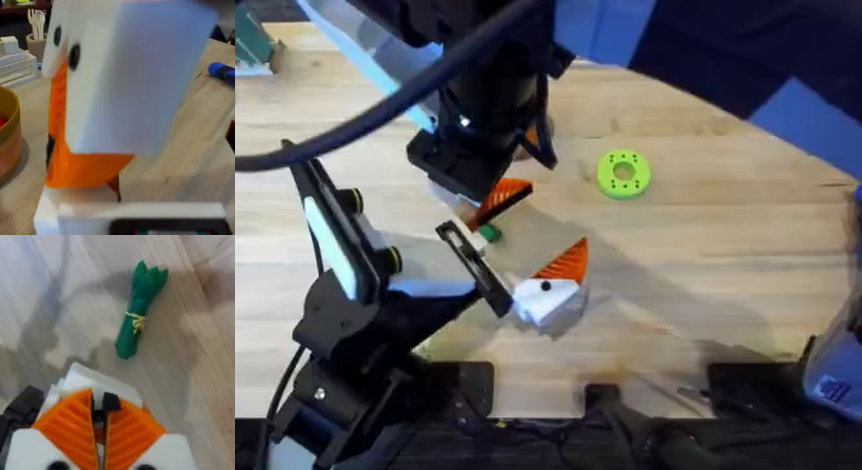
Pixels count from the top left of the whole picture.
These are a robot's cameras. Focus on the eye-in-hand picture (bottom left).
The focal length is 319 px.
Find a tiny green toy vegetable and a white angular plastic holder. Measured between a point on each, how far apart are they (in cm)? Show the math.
Tiny green toy vegetable: at (137, 308), depth ≈ 33.2 cm
White angular plastic holder: at (92, 378), depth ≈ 20.1 cm
Offset across the image ≈ 8.9 cm
Depth offset = 33.2 − 20.1 = 13.1 cm
Straight-line distance = √(offset across the image² + depth offset²) = √(8.9² + 13.1²) = 15.8 cm
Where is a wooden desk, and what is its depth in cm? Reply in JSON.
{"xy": [214, 392], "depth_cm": 36.9}
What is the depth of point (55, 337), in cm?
37.3
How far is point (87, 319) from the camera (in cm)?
36.3
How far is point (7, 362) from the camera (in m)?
0.39
